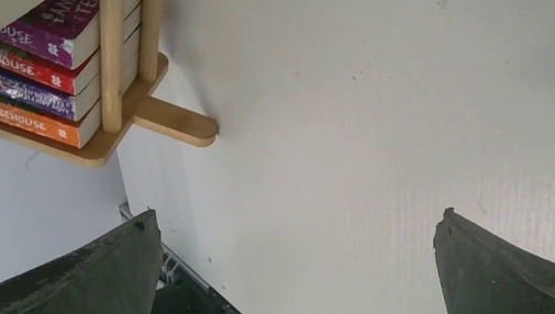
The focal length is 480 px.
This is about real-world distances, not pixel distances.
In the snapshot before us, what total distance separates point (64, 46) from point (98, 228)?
62.4cm

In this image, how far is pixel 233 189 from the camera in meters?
0.433

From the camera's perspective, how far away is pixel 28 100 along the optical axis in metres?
0.341

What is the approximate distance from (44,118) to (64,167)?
0.492 meters

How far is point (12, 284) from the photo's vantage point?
0.092 meters

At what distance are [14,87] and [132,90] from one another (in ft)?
0.341

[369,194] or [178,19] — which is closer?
[369,194]

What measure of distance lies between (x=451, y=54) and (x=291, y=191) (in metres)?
0.174

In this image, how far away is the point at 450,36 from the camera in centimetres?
20.1

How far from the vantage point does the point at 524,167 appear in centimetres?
18.7

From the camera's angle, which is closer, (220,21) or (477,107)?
(477,107)

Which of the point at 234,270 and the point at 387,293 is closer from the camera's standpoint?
the point at 387,293

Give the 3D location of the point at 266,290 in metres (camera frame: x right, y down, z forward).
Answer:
(-0.009, 0.122, 0.430)

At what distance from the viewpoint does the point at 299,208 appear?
34.4cm

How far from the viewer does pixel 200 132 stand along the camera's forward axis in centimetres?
41.8

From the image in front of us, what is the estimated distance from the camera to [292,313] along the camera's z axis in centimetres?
39.6

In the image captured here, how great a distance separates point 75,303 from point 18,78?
11.31 inches

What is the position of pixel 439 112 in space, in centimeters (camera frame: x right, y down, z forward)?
(7.5, -2.1, 21.7)

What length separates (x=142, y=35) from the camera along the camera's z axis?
1.314 feet

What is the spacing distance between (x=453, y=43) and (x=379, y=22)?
0.045 m

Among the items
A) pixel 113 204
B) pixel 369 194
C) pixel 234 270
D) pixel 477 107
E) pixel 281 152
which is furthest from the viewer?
pixel 113 204

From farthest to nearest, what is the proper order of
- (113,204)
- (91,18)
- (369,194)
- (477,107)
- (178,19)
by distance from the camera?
1. (113,204)
2. (178,19)
3. (91,18)
4. (369,194)
5. (477,107)

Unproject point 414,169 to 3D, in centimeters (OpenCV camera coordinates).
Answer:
(7.0, 0.7, 23.8)
